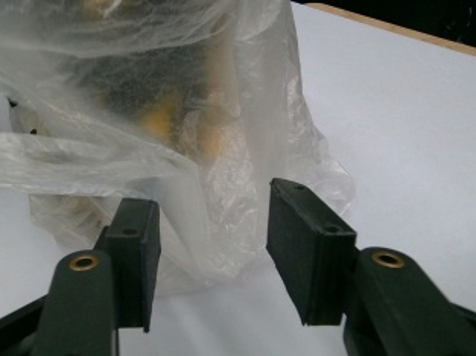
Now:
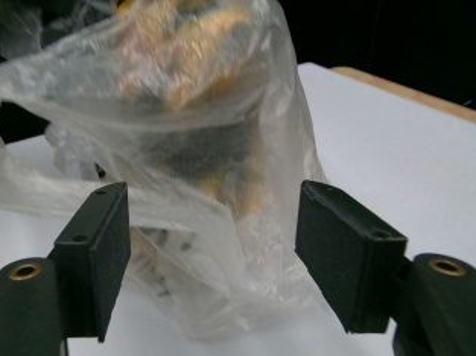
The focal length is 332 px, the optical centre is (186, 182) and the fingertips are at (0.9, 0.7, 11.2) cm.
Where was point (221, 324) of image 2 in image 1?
[180, 284]
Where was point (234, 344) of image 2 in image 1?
[193, 302]
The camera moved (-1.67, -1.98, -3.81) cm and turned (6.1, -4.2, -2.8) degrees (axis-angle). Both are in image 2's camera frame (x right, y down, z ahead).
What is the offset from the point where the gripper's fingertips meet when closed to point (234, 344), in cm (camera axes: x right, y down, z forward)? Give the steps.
In image 1: (193, 302)
Lens distortion: small
Without the rotation = (193, 302) rotated by (-6.1, 4.2, 2.8) degrees = (211, 345)
Shift in x = 211 - 234 = -23 px
Pixels from centre = 211 - 186 = 25 px
Depth = (focal length * move right - pixels from centre * move ahead) / shift = (332 * (-1.67) - 25 * (-3.81)) / (-23) = (-554.44 - (-95.25)) / (-23) = -459.19 / (-23) = 20.0 cm
Right of the camera = (x - centre x) * depth / focal length = (234 - 186) * 20.0 / 332 = 2.9 cm
Down from the camera = (y - centre y) * depth / focal length = (344 - 182) * 20.0 / 332 = 9.8 cm
Offset = (right, down, depth) - fingertips = (2.9, 9.8, 20.0) - (0.9, 0.7, 11.2) = (2.0, 9.1, 8.8) cm
Is that point where the fingertips would close? no
